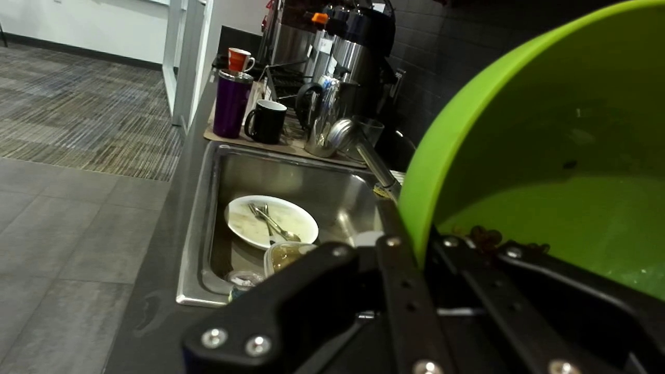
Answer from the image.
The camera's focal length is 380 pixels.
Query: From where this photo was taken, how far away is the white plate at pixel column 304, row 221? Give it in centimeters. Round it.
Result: 92 centimeters
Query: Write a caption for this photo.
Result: A gripper holds a green bowl beside a sink with dirty dishes in it.
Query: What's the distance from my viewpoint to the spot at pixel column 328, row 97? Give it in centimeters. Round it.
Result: 100 centimeters
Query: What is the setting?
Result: It is a kitchen area with a metal sink set into a dark counter.
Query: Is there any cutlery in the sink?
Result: Yes, there is cutlery lying on a dish in the sink.
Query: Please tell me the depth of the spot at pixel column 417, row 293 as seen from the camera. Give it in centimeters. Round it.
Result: 9 centimeters
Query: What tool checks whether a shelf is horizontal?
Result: A spirit level
